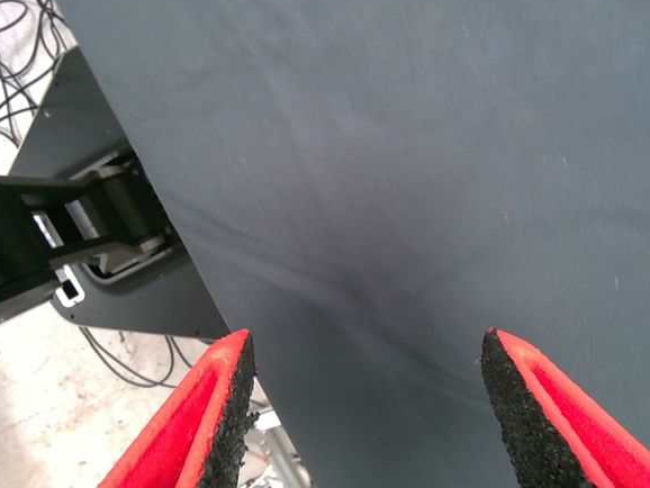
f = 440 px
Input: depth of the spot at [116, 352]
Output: 53.8 inches from the camera.
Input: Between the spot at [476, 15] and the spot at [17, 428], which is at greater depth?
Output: It's the spot at [17, 428].
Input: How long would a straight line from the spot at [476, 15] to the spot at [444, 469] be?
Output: Around 8.0 inches, point to point.
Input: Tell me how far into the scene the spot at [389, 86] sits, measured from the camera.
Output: About 6.9 inches.
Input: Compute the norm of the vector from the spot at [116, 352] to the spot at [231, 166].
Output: I get 54.1 inches.
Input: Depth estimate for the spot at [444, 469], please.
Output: That's 8.3 inches.
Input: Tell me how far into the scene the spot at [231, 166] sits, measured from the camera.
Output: The spot at [231, 166] sits about 7.7 inches away.
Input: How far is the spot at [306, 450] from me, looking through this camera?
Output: 8.6 inches.
